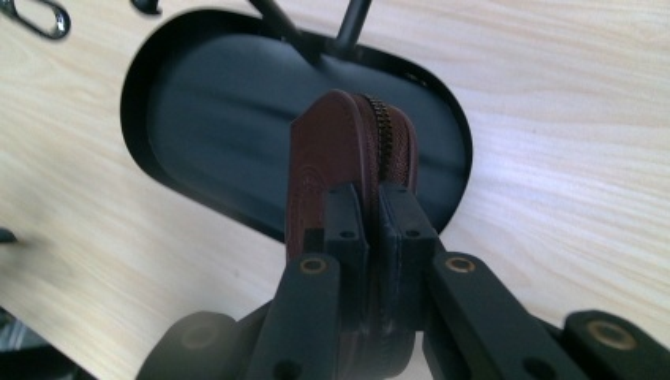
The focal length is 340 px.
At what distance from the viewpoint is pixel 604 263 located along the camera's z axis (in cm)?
22.0

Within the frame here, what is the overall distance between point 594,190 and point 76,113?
457 mm

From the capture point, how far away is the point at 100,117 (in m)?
0.338

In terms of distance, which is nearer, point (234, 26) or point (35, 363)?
point (234, 26)

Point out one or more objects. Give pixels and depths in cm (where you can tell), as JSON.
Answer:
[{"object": "key ring", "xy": [37, 16]}, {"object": "tray", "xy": [196, 102], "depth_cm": 30.7}, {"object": "pouch", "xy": [348, 167], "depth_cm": 11.6}]

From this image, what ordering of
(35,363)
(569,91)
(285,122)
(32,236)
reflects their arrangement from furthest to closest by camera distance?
(32,236) > (35,363) > (285,122) > (569,91)

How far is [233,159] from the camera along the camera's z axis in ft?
0.964

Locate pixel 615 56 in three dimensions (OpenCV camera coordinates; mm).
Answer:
(185, -88, 225)

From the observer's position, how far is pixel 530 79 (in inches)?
9.35

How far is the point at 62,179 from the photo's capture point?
0.346 metres

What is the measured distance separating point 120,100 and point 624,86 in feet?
1.250

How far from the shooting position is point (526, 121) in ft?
0.776

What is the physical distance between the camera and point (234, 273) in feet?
0.944

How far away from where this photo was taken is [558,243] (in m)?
0.227

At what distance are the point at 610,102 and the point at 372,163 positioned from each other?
8.28 inches

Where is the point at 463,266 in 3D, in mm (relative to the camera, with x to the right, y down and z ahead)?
(26, 15, 69)

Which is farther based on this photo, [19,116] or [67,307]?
[19,116]

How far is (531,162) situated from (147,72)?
0.325 meters
